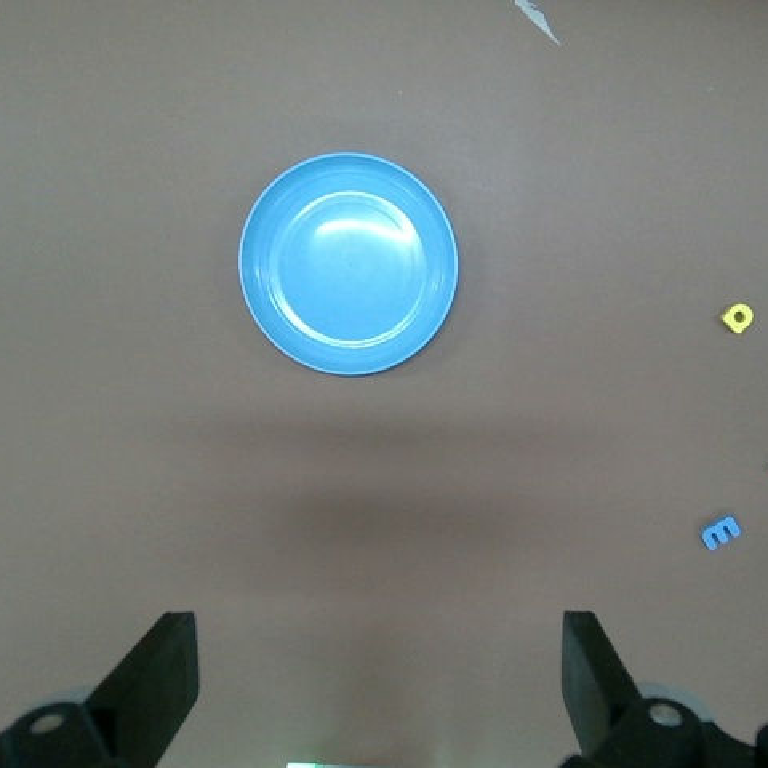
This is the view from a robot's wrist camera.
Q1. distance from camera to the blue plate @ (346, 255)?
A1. I'd estimate 0.57 meters.

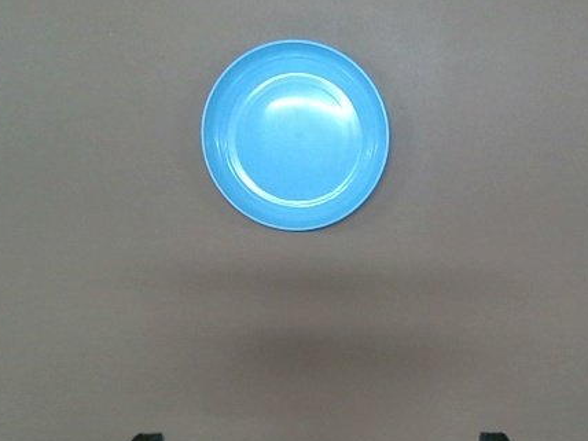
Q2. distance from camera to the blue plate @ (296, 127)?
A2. I'd estimate 0.57 meters.

